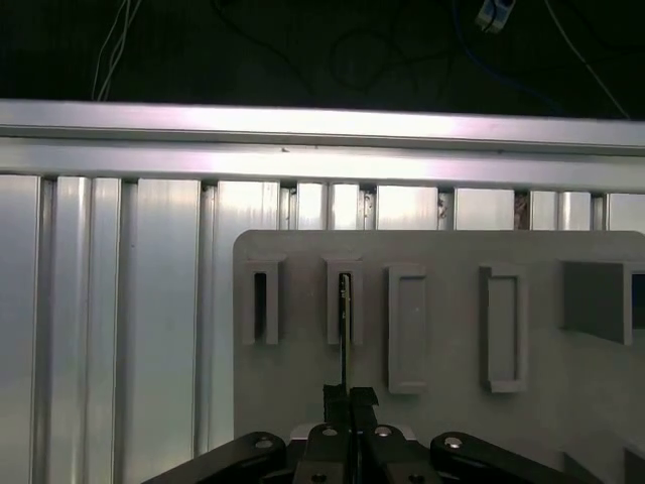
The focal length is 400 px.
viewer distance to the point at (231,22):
102.3cm
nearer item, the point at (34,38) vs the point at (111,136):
The point at (111,136)
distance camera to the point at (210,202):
20.3cm
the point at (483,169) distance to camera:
20.3cm
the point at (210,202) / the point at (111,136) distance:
5.9cm
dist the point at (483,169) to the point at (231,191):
12.8cm
